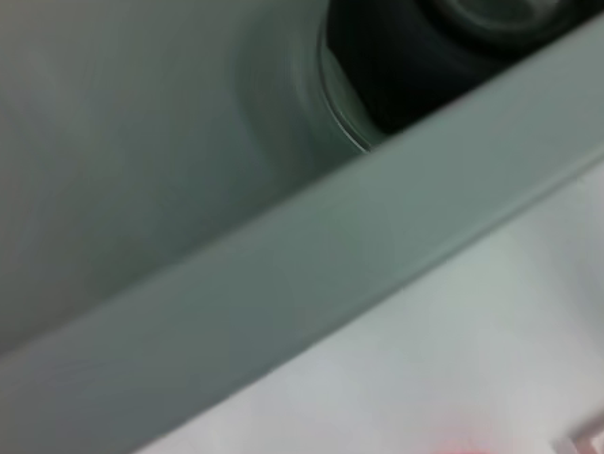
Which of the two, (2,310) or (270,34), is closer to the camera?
(2,310)

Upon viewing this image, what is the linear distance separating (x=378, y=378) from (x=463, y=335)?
27mm

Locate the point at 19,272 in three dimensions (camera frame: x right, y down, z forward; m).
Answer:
(-0.072, 0.012, 0.212)

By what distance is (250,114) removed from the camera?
23.2 centimetres

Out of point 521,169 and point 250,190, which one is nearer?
point 521,169

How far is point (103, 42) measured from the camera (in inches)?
9.14

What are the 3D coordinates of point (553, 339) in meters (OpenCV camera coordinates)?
(0.069, 0.031, 0.226)

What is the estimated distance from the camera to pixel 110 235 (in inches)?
8.55

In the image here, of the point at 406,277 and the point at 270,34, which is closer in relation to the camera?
the point at 406,277

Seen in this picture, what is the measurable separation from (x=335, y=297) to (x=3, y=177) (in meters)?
0.177

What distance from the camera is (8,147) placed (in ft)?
0.723

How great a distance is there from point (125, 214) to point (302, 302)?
0.165m

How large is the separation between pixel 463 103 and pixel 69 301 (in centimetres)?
16.3

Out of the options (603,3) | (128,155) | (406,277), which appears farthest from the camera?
(128,155)

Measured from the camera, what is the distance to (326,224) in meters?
0.063

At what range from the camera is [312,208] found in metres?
0.063

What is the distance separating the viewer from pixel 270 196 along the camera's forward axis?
226 mm

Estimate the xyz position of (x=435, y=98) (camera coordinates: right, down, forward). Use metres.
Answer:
(0.032, -0.031, 0.198)

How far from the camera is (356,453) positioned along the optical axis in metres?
0.212

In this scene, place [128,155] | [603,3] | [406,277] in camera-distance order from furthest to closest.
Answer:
[128,155] → [603,3] → [406,277]

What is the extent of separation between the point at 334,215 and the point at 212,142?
168 mm

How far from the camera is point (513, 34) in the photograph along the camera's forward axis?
0.194m
